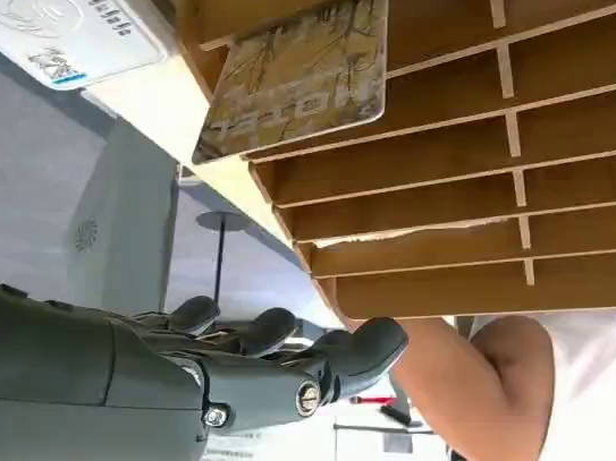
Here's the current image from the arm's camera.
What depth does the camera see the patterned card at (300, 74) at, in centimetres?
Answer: About 13.7 centimetres.
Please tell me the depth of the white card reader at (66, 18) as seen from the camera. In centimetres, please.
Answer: About 20.6 centimetres.
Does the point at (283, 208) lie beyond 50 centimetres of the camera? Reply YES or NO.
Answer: NO.
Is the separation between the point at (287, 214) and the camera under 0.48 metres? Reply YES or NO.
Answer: YES.
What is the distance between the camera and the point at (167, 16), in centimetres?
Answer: About 22.1 centimetres.
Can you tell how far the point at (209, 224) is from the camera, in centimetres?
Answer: About 273.5 centimetres.
